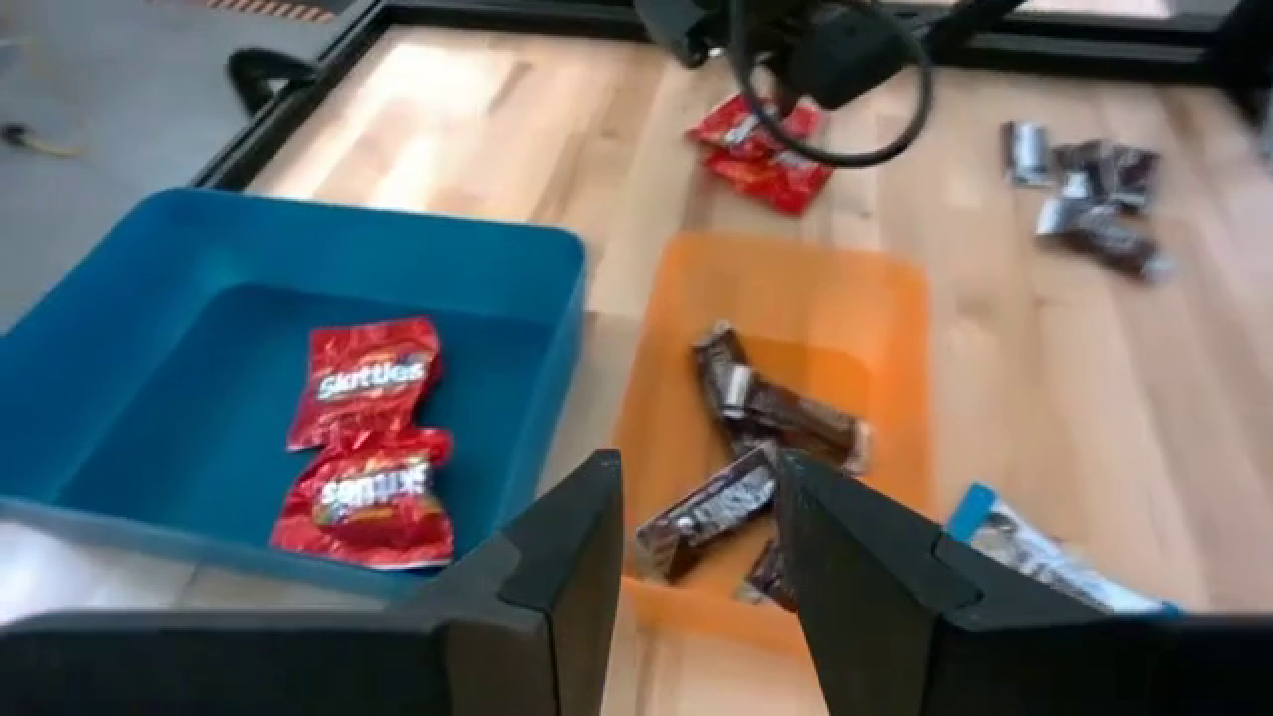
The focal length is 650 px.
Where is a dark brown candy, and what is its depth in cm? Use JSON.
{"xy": [730, 500], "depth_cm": 29.3}
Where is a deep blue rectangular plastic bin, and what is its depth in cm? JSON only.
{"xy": [152, 358], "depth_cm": 36.0}
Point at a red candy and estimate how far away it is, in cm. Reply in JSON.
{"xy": [364, 518], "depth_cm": 29.1}
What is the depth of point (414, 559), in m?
0.282
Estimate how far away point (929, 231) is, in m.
0.422
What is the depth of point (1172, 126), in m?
0.490
